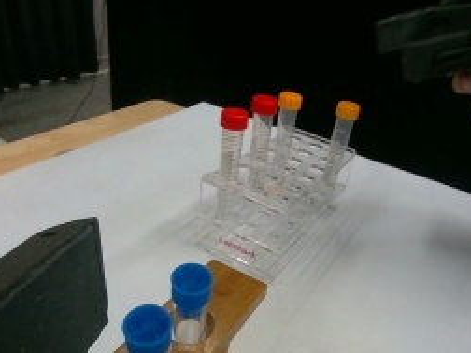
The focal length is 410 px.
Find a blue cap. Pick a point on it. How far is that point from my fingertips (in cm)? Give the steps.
Where the fingertips would meet: pixel (299, 246), depth ≈ 11.4 cm
Blue cap: pixel (148, 320), depth ≈ 13.8 cm
Ahead = object depth − fingertip depth = 13.8 − 11.4 = 2.4 cm
Right of the fingertips ≈ -4.9 cm
Down from the fingertips ≈ 2.7 cm
Straight-line distance = √(ahead² + right² + down²) = √(2.4² + (-4.9)² + 2.7²) = 6.1 cm
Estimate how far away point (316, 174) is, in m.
0.369
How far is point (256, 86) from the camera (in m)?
1.139
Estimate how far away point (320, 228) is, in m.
0.420
